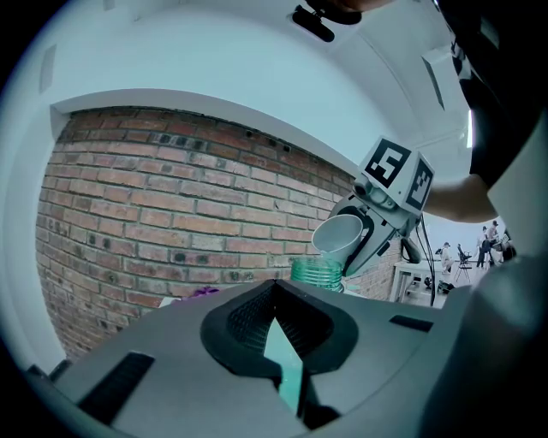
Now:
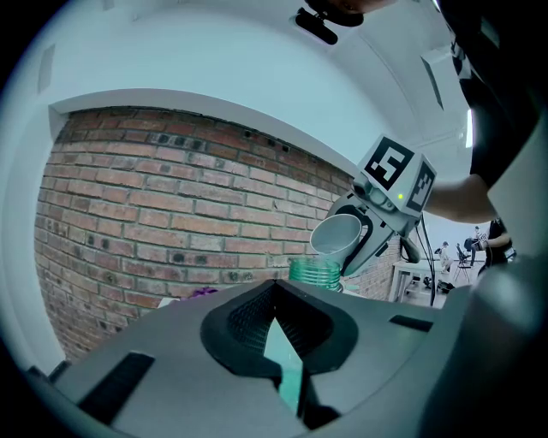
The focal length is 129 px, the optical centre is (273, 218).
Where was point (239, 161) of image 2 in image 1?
[240, 161]
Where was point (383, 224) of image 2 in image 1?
[384, 222]
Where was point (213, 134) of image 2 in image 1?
[215, 134]
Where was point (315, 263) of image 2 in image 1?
[316, 262]
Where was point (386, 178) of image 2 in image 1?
[385, 176]
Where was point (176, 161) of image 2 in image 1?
[178, 161]
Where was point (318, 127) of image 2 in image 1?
[320, 127]
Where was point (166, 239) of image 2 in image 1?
[167, 238]
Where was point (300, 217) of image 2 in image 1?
[302, 217]
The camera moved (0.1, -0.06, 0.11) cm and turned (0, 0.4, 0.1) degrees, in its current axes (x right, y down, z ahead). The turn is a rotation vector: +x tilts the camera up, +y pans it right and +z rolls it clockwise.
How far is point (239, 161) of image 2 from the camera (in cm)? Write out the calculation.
Match in image 1: (240, 161)
Lens distortion: small
With the camera's turn undone = (240, 161) rotated by (0, -0.4, -0.1) degrees = (239, 161)
Shift in x = 239 − 239 = 0 px, too small to triangulate
Depth by eye ≈ 48.0 cm
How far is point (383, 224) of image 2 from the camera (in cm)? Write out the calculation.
Match in image 1: (384, 222)
Lens distortion: too large to triangulate
Depth by eye ≈ 13.9 cm
